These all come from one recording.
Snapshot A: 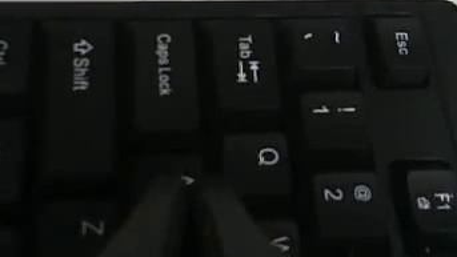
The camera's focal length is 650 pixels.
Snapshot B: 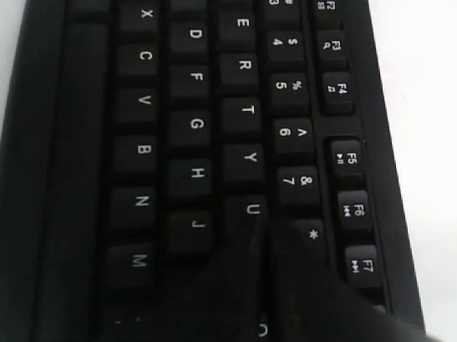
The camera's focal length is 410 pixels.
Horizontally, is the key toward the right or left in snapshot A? left
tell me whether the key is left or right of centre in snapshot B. right
